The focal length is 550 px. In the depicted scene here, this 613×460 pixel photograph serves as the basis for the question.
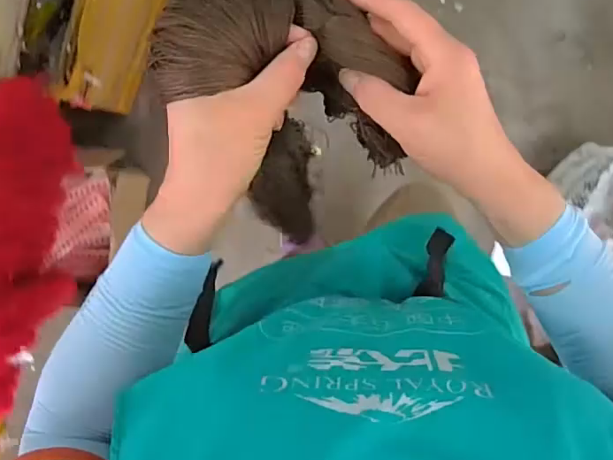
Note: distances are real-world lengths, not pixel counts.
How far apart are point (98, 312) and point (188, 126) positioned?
0.13m

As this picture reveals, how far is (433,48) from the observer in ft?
0.97

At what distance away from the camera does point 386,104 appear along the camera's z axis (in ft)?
1.03

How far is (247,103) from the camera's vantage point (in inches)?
11.83

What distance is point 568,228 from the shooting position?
0.31 m

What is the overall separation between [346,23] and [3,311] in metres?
0.54

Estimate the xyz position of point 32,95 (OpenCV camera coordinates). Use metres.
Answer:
(-0.393, -0.187, 0.694)

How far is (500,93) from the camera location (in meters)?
1.31

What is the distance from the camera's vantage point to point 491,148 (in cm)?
30.9

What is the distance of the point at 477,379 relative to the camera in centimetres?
25.0

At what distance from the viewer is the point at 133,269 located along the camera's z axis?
0.33 metres

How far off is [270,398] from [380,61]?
0.664 feet

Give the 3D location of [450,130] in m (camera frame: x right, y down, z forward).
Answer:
(0.084, -0.057, 0.306)

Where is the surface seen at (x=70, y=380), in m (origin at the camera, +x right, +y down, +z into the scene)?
(-0.160, 0.105, 0.339)

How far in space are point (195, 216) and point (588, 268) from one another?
0.24 meters

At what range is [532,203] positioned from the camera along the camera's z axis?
31.7 centimetres
